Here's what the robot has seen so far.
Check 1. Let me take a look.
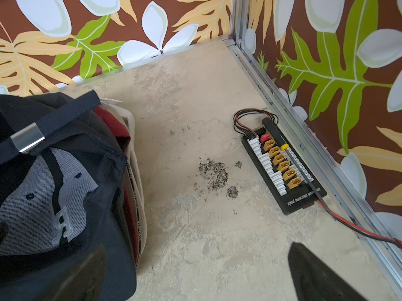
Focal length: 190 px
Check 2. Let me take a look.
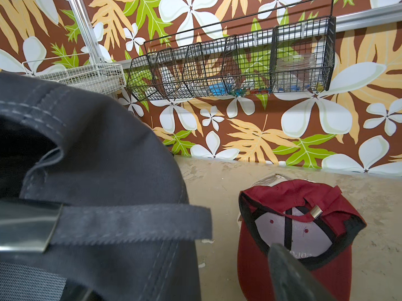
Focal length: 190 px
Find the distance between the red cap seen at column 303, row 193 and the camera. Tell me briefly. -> Somewhere near 16.0 in.
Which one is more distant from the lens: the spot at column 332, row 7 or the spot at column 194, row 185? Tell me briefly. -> Farther: the spot at column 194, row 185
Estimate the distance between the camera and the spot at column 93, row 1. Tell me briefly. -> About 27.0 in.
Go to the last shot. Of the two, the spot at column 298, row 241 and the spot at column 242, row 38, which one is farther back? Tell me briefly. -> I think the spot at column 242, row 38.
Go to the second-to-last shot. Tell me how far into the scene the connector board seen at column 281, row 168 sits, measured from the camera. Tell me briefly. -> About 11.9 in.
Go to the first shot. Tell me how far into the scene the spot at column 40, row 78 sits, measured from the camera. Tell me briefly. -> About 18.2 in.
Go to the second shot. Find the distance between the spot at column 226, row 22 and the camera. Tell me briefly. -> Around 21.5 in.
